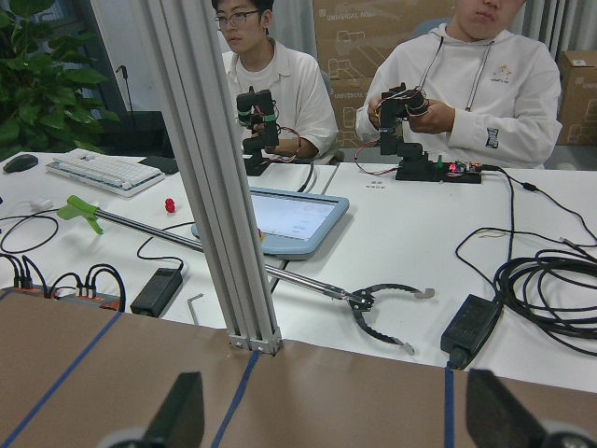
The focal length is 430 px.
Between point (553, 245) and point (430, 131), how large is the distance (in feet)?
1.726

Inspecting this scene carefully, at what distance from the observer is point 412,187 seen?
1.021 metres

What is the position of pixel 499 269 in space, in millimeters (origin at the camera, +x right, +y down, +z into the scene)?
(334, 81, 736)

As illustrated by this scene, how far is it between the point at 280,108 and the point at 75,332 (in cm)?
101.5

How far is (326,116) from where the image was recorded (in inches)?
58.62

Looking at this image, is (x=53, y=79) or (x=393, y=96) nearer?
(x=393, y=96)

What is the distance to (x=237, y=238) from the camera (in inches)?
18.53

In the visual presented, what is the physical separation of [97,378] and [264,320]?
0.788 ft

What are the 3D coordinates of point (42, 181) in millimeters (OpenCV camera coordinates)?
(-779, -119, 1284)

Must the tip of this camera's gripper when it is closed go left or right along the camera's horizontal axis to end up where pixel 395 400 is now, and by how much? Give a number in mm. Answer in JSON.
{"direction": "right", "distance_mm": 93}

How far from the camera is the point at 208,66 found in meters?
0.378

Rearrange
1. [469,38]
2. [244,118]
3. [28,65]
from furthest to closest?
[28,65], [469,38], [244,118]

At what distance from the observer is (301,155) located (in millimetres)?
1439

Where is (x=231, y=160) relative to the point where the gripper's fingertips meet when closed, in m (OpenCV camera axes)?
(-0.081, -0.120, 0.261)

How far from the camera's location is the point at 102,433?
49.8 centimetres

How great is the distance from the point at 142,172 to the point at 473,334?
3.137 feet

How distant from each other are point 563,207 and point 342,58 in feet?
6.599

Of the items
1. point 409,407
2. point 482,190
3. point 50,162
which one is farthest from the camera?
point 50,162

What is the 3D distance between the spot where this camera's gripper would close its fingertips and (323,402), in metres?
0.369

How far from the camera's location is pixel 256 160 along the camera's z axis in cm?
118.6

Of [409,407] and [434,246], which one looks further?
[434,246]

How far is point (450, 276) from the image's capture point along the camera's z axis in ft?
2.471

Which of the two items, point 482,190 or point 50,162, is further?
point 50,162

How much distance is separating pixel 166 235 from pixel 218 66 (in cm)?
52.9

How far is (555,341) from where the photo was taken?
0.619 m

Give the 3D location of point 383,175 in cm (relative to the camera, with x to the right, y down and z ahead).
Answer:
(20.2, -11.7, 108.5)

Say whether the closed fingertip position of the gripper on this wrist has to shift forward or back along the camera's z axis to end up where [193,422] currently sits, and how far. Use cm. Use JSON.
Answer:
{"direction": "back", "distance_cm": 2.6}
